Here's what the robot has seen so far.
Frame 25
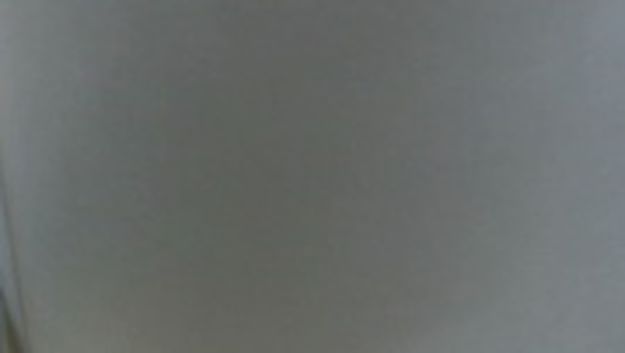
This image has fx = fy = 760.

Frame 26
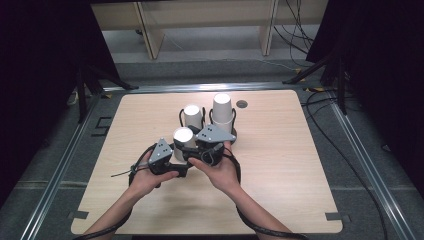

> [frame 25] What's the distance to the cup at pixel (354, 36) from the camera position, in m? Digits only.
0.045
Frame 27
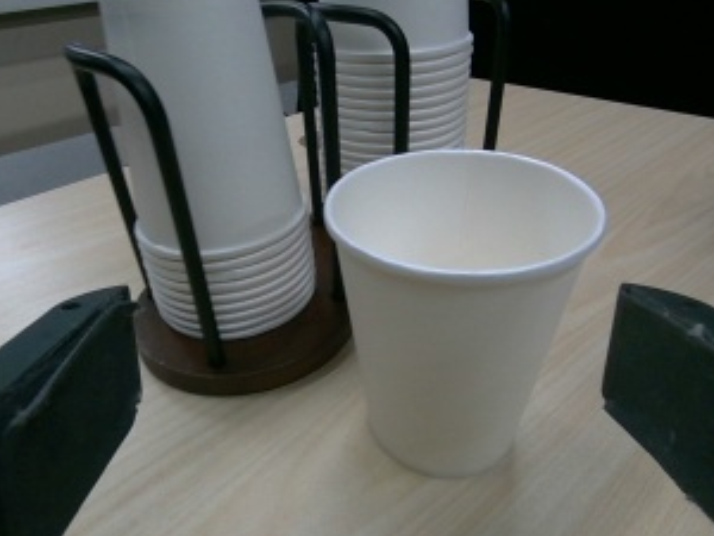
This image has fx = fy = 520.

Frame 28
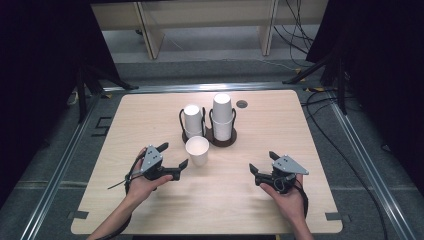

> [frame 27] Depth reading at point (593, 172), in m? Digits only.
0.371
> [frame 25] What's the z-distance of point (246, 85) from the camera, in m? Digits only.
0.047
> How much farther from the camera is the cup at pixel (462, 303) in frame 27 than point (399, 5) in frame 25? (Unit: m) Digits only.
0.079
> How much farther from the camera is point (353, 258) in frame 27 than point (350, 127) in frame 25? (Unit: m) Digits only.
0.084
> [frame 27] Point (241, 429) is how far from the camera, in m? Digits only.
0.189
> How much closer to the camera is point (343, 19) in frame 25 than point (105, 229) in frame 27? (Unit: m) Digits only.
0.286
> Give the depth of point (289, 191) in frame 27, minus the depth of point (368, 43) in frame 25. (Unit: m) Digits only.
0.158
